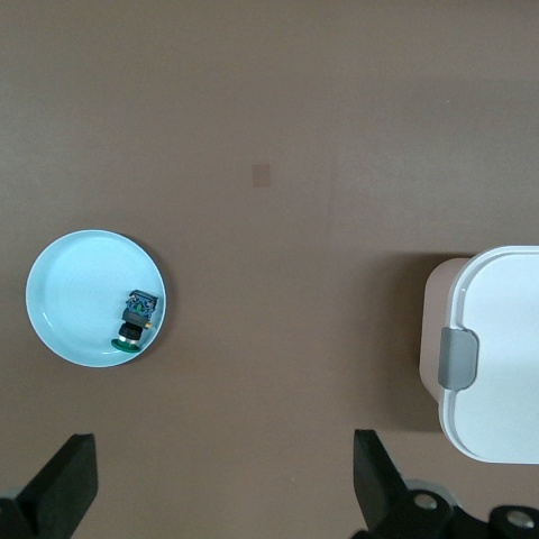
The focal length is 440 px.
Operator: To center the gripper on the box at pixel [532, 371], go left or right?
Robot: Right.
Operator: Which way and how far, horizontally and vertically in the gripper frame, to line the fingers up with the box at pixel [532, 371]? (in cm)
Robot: Right: 30.3 cm, down: 6.6 cm.
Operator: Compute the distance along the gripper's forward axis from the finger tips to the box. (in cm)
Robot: Roughly 28.7 cm.
